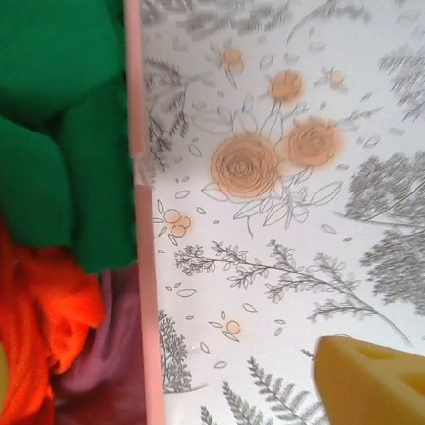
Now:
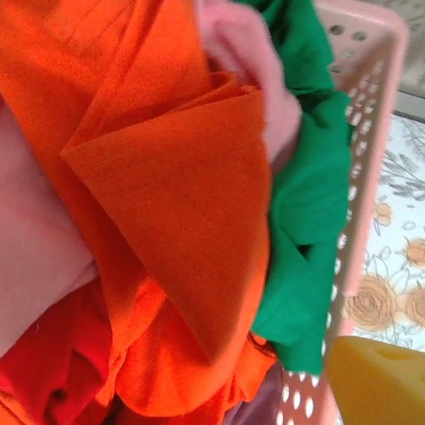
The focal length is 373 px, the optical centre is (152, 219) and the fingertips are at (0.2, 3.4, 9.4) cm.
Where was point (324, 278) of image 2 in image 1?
[98, 148]
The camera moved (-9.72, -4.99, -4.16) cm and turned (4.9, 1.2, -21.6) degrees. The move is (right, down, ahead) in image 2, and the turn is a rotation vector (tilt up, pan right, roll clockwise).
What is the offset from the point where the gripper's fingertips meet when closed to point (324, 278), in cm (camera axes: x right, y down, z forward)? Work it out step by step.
In image 1: (98, 148)
Lens distortion: small
Without the rotation = (98, 148) rotated by (-4.9, -1.2, 21.6) degrees = (115, 164)
Parallax in x = 115 - 324 = -209 px
Pixels from centre = 115 - 152 = -37 px
Depth = (focal length * move right - pixels from centre * move ahead) / parallax = (373 * (-9.72) - (-37) * (-4.16)) / (-209) = (-3625.56 - 153.92) / (-209) = -3779.48 / (-209) = 18.1 cm
Right of the camera = (x - centre x) * depth / focal length = (324 - 152) * 18.1 / 373 = 8.3 cm
Down from the camera = (y - centre y) * depth / focal length = (278 - 219) * 18.1 / 373 = 2.9 cm
Offset = (right, down, depth) - fingertips = (8.3, 2.9, 18.1) - (0.2, 3.4, 9.4) = (8.1, -0.5, 8.7) cm
Between the fingers? no
